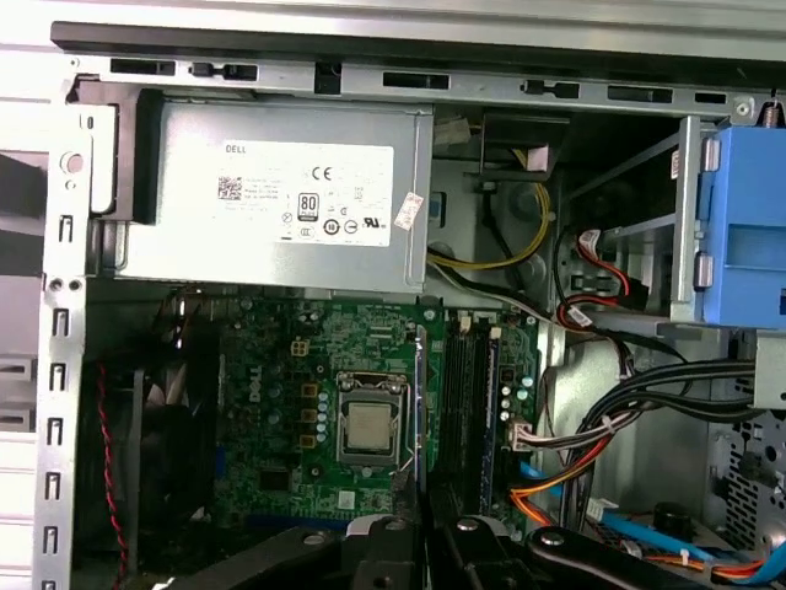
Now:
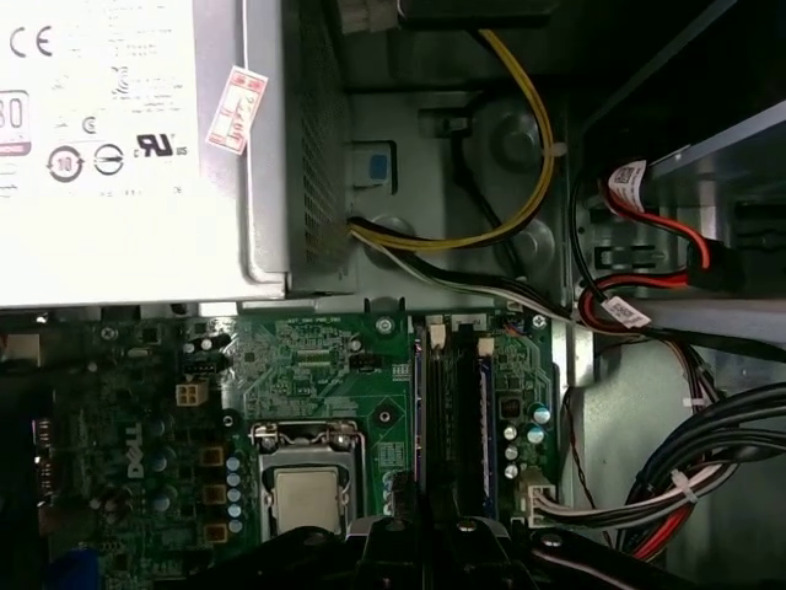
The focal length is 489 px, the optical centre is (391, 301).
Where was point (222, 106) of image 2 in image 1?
[402, 209]
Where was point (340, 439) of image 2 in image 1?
[394, 387]
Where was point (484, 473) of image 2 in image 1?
[487, 414]
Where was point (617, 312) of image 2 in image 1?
[576, 317]
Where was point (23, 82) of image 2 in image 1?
[316, 190]
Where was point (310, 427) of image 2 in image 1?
[374, 377]
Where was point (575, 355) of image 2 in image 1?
[553, 345]
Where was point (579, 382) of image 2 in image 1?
[553, 363]
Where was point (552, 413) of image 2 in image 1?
[534, 381]
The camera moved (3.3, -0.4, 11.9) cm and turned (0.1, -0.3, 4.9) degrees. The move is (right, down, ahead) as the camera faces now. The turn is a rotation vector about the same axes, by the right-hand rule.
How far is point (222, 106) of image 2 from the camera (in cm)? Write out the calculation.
In image 1: (402, 209)
Lens distortion: small
With the camera's turn undone = (402, 209) rotated by (-0.1, 0.3, -4.9) degrees = (397, 209)
Parallax in x = 397 − 222 = 175 px
Pixels from centre = 397 − 391 = 6 px
Depth = (focal length × move right − pixels from centre × move ahead) / parallax = (489 × 3.3 − 6 × 11.9) / 175 = (1613.7 − 71.4) / 175 = 1542.3 / 175 = 8.8 cm
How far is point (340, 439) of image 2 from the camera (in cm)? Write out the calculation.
In image 1: (394, 387)
Lens distortion: small
With the camera's turn undone = (394, 387) rotated by (-0.1, 0.3, -4.9) degrees = (404, 387)
Parallax in x = 404 − 340 = 64 px
Pixels from centre = 404 − 391 = 13 px
Depth = (focal length × move right − pixels from centre × move ahead) / parallax = (489 × 3.3 − 13 × 11.9) / 64 = (1613.7 − 154.7) / 64 = 1459 / 64 = 22.8 cm
